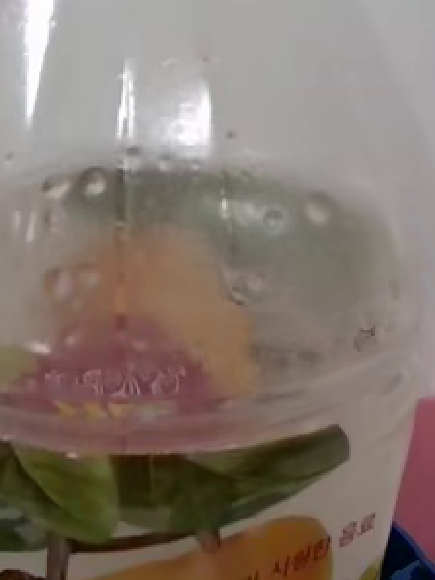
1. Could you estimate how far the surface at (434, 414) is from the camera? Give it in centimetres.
The surface at (434, 414) sits about 41 cm away.
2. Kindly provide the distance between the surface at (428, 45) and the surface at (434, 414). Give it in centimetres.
It comes to 18 cm.
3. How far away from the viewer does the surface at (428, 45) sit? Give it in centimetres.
Its depth is about 37 cm.
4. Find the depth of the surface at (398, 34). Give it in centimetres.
That's 37 cm.
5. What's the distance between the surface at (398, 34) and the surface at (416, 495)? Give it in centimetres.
24 cm
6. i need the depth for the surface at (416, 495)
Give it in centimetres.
Close to 43 cm.
